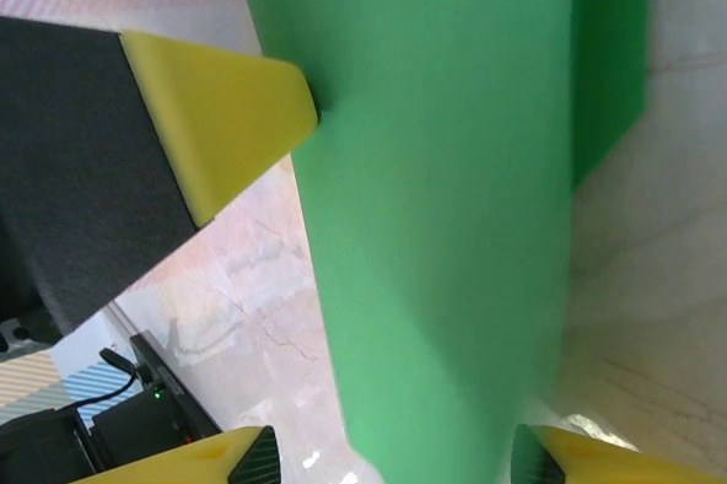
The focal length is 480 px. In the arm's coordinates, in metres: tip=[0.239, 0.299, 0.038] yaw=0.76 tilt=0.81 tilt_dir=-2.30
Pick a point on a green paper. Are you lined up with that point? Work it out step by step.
Green paper: at (435, 175)
Spot straight below the gripper: (489, 375)
Offset right in the image ≈ -0.017 m
Offset up in the image ≈ 0.043 m
Image right, in the arm's axes = (cos(yaw), sin(yaw)) = (cos(0.76), sin(0.76)) = (0.725, 0.689)
Image up, in the arm's axes = (-sin(yaw), cos(yaw)) = (-0.689, 0.725)
Move = offset right × image right + offset up × image up = -0.017 × (0.725, 0.689) + 0.043 × (-0.689, 0.725) = (-0.042, 0.019) m
Target = tip + move = (0.239, 0.299) + (-0.042, 0.019) = (0.197, 0.318) m
Length of the move = √((-0.042)² + 0.019²) = 0.046 m
Lined up (within 0.02 m)? 0.046 ≥ 0.02, so no
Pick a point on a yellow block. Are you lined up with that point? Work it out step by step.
Yellow block: at (230, 112)
Spot straight below the gripper: (489, 375)
Offset right in the image ≈ -0.045 m
Offset up in the image ≈ 0.057 m
Image right, in the arm's axes = (cos(yaw), sin(yaw)) = (cos(0.76), sin(0.76)) = (0.725, 0.689)
Image up, in the arm's axes = (-sin(yaw), cos(yaw)) = (-0.689, 0.725)
Move = offset right × image right + offset up × image up = -0.045 × (0.725, 0.689) + 0.057 × (-0.689, 0.725) = (-0.072, 0.010) m
Target = tip + move = (0.239, 0.299) + (-0.072, 0.010) = (0.167, 0.309) m
Length of the move = √((-0.072)² + 0.010²) = 0.073 m
Lined up (within 0.02 m)? 0.073 ≥ 0.02, so no
